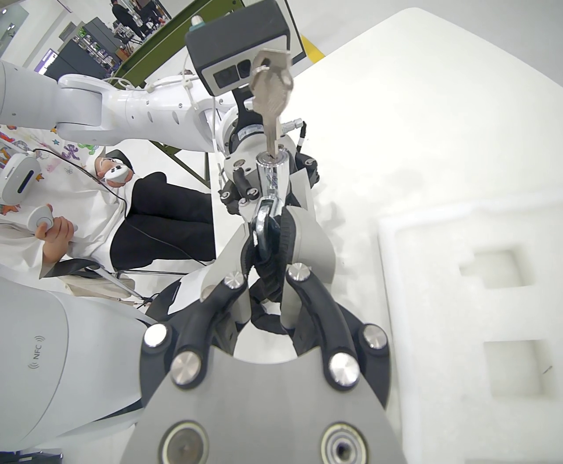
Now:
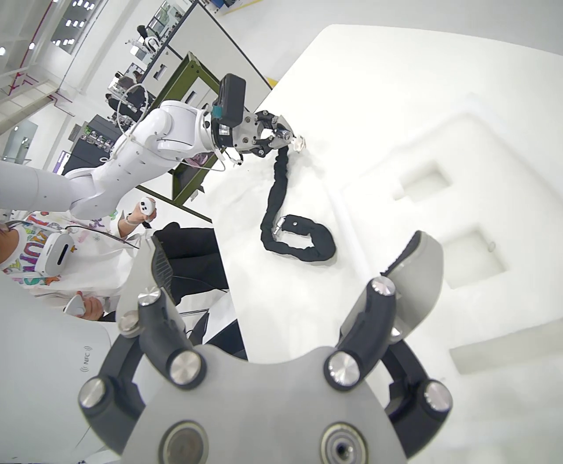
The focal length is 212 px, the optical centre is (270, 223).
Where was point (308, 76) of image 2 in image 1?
[374, 61]
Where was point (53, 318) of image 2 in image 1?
[0, 292]
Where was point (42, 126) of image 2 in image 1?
[33, 15]
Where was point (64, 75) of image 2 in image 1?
out of view
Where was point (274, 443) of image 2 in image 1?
on the gripper
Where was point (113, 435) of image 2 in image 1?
on the gripper
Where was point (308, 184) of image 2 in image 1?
[345, 199]
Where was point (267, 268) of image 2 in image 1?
hidden
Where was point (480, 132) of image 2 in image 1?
out of view
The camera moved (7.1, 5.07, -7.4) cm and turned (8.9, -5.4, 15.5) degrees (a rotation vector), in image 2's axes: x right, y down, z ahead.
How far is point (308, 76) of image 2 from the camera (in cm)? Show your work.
Same point in image 1: (374, 61)
Lens distortion: too large to triangulate
Estimated depth ≈ 52.0 cm
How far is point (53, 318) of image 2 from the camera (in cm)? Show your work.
Same point in image 1: (0, 292)
Lens distortion: too large to triangulate
Estimated depth ≈ 30.4 cm
